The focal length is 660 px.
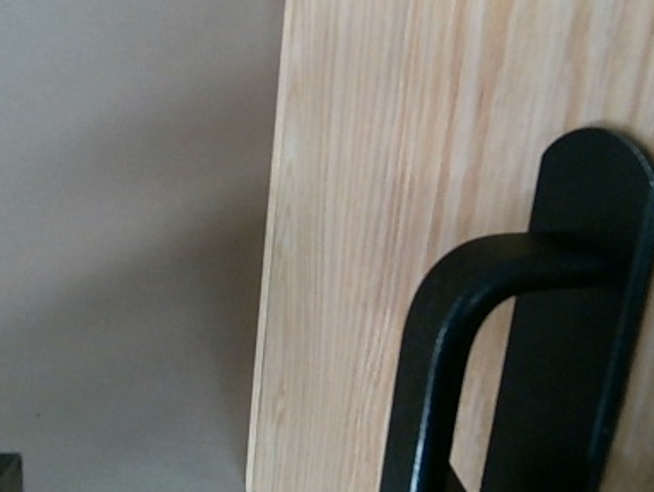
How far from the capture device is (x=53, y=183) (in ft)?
1.039

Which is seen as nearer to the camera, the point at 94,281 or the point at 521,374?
the point at 521,374

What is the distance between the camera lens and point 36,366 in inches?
13.59

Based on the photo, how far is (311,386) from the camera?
304mm

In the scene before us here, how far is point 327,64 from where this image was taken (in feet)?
0.908

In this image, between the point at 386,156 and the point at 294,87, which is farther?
the point at 294,87

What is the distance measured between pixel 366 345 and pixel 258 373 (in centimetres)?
15.7

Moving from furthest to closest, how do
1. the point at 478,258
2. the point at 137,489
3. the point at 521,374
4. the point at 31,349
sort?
the point at 137,489, the point at 31,349, the point at 521,374, the point at 478,258

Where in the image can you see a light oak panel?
(391, 142)

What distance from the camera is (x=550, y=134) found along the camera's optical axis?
0.486ft

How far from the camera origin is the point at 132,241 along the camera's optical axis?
0.342 meters

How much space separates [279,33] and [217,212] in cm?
9.9

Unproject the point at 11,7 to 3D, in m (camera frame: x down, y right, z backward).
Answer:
(-0.108, -0.144, -0.284)

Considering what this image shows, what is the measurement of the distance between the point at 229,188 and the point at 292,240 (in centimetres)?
5.3

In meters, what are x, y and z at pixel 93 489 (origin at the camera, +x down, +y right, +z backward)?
(0.144, -0.138, -0.383)

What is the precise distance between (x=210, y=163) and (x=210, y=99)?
33mm

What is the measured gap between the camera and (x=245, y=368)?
39.2cm

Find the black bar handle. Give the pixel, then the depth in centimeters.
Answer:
[427, 381], 13.0 centimeters

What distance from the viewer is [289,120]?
1.069ft
